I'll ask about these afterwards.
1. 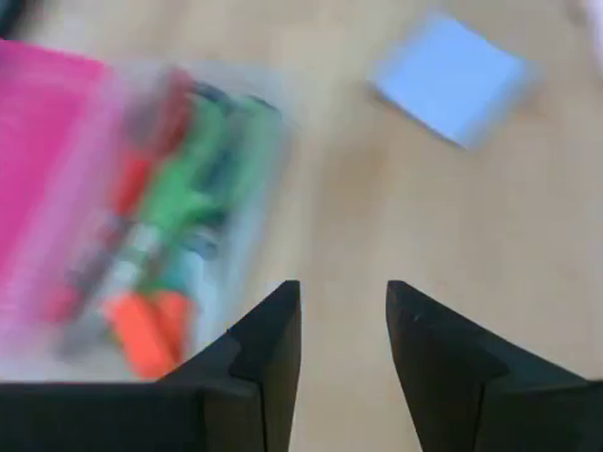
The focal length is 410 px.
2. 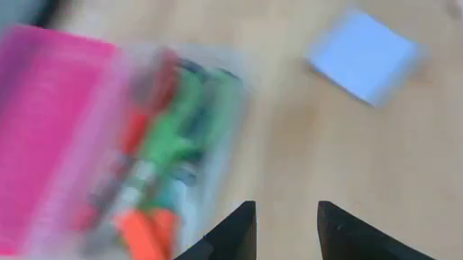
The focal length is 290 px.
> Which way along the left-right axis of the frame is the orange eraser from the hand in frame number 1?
left
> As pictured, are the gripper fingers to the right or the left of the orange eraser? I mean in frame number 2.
right
